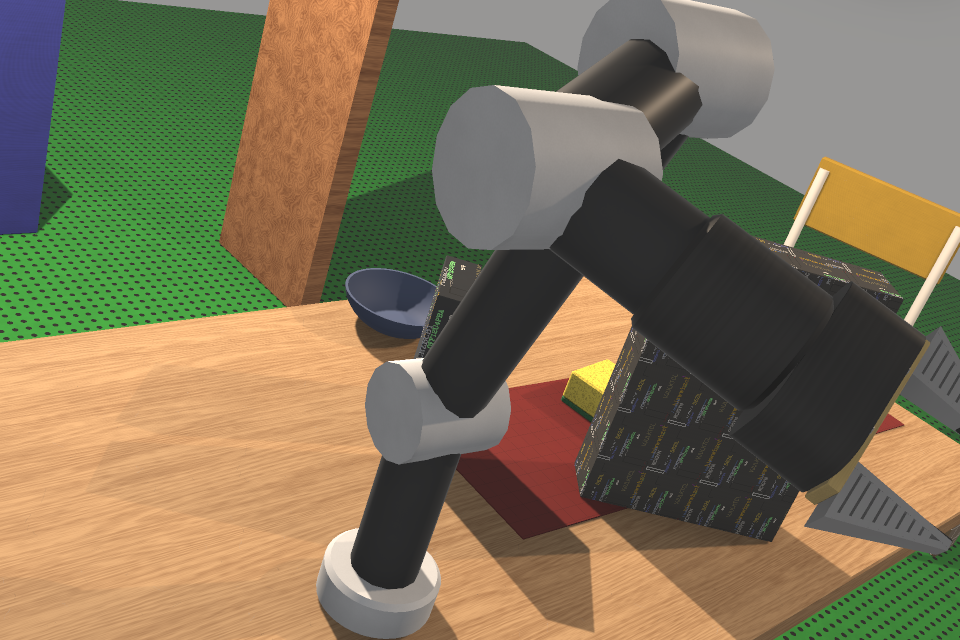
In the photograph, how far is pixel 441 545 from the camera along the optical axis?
0.901 metres

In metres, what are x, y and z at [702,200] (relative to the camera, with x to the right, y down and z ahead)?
(1.099, -0.590, 5.212)

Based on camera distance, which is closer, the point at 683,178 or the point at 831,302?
the point at 831,302

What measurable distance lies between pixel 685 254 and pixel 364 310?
749 mm

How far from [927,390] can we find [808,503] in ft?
2.397

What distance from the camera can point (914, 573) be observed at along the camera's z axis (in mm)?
2795

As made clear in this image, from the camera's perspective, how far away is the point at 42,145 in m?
2.842

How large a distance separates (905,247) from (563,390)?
197.6cm

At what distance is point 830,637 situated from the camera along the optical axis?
8.018 ft

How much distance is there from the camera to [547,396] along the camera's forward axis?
1.177 m

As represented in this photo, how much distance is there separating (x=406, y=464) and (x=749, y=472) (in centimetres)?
42.0

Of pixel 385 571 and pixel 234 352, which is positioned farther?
pixel 234 352

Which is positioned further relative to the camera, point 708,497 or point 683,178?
point 683,178

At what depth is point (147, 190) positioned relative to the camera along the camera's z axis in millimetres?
3425

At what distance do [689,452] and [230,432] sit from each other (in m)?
0.427

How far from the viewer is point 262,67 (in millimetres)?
2977

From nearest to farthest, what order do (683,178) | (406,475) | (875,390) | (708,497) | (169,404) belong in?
(875,390) < (406,475) < (169,404) < (708,497) < (683,178)

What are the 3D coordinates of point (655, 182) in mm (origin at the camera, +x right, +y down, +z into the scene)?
(76, -59, 454)

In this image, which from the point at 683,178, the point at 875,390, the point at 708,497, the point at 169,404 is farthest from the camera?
the point at 683,178

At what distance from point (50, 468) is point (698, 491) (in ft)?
1.921

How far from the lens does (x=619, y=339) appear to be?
1.368 m

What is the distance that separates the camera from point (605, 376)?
1.173 m

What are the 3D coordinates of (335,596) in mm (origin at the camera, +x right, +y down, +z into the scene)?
(-106, 204, 777)
